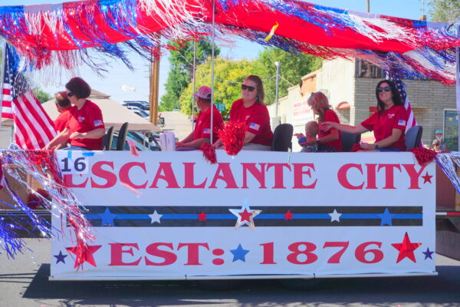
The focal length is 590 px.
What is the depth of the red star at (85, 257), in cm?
536.7
